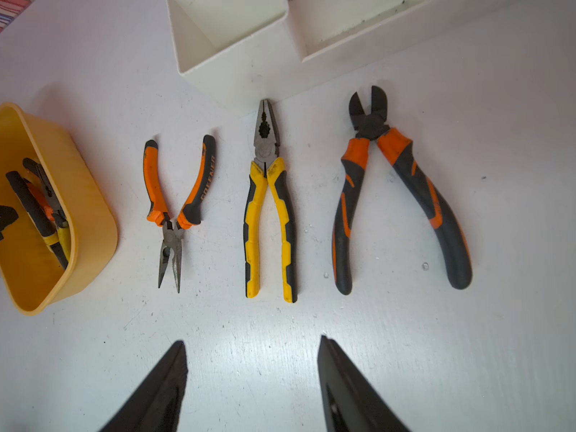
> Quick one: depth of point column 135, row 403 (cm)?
roughly 6.0cm
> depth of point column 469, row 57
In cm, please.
roughly 20.6cm
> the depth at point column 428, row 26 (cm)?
roughly 20.4cm
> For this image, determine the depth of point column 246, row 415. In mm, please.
roughly 259mm
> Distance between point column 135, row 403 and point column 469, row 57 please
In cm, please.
roughly 28.1cm
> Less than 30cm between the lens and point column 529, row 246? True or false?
true
